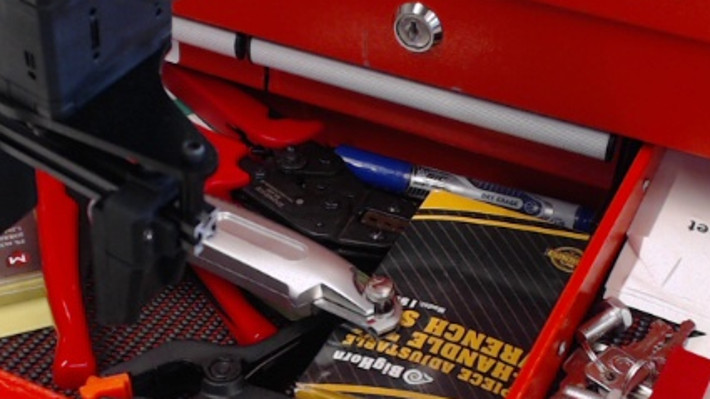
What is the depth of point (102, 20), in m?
0.235
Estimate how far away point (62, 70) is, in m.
0.231
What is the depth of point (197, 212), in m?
0.248
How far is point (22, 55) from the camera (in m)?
0.228
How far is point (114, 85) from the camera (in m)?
0.249
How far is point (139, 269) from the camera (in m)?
0.256
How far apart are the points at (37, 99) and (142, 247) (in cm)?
4.2
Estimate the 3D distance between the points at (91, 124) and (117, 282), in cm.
4.4
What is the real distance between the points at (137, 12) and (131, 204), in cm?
4.7
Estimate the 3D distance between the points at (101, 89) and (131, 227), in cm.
3.5
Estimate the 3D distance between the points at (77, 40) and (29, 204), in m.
0.091
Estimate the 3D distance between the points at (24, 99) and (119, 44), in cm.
2.6
